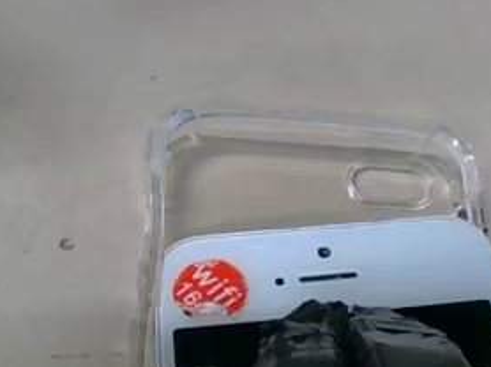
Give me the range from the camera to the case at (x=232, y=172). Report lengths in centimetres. 12.8 cm
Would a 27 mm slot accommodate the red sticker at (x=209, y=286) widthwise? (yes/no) Yes
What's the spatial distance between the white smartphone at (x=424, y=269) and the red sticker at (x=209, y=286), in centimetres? 3.6 cm
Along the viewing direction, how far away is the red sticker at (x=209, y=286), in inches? 4.3 in
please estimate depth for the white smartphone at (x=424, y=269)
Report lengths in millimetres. 117 mm
